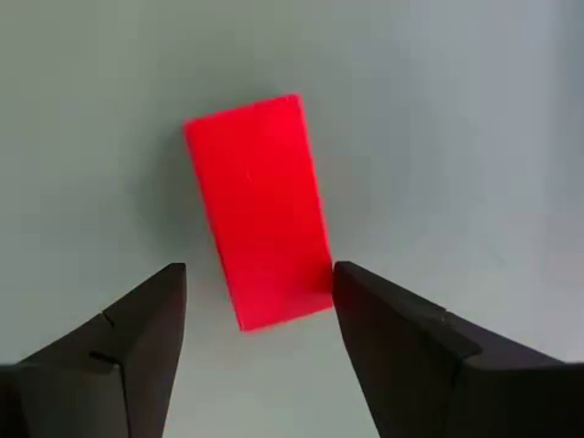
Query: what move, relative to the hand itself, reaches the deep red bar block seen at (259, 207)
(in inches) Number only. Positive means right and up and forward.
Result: [-0.1, 0.8, 0.1]
